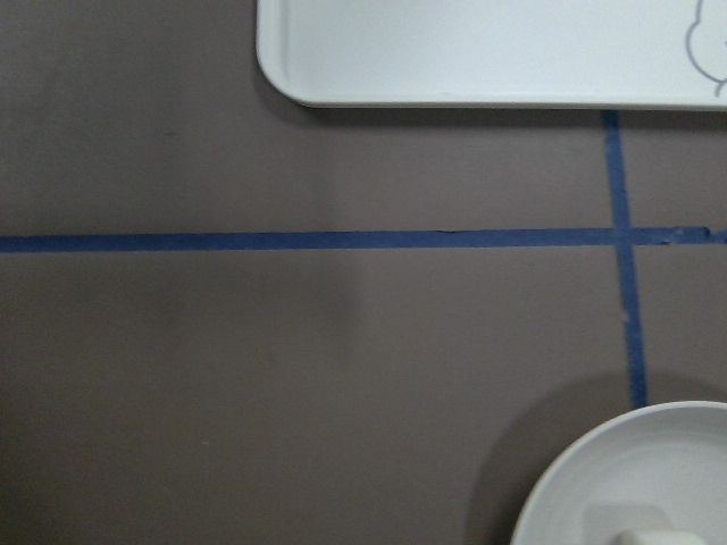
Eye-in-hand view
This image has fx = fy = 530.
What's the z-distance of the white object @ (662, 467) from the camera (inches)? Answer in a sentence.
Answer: Looking through the camera, the white object @ (662, 467) is about 10.9 in away.
